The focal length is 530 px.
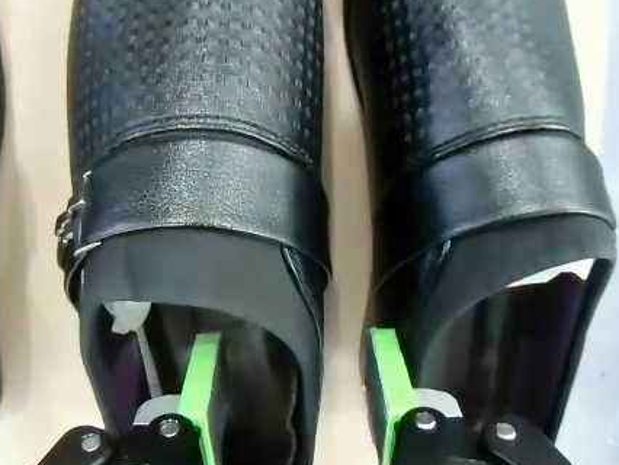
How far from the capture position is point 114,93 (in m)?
0.132

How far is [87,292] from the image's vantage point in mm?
117

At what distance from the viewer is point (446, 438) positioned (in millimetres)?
101

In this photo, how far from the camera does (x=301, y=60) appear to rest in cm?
14.2

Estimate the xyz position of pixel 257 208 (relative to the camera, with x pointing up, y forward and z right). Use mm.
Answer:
(6, 123, -12)

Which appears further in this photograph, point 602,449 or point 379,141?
point 602,449

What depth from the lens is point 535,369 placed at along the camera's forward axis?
179mm

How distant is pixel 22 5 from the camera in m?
0.172

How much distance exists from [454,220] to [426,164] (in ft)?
0.062

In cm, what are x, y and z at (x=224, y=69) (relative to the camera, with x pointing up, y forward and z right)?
(4.2, 13.0, -2.2)

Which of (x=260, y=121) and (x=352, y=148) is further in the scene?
(x=352, y=148)

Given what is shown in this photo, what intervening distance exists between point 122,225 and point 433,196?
80 millimetres

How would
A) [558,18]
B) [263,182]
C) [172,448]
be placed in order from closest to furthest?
[172,448] < [263,182] < [558,18]

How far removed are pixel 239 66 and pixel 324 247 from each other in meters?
0.053

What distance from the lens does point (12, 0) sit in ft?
0.558

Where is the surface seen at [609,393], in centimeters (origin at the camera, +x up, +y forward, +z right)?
(-53.6, 149.9, 99.2)

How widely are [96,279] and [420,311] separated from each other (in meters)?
0.084

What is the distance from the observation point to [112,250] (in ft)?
0.380

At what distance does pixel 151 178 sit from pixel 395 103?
0.077 metres

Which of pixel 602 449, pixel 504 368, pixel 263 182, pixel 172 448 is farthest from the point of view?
pixel 602 449

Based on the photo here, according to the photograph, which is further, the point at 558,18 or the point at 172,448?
the point at 558,18

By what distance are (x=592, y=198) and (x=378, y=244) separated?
0.228 ft

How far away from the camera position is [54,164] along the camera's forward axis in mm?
194
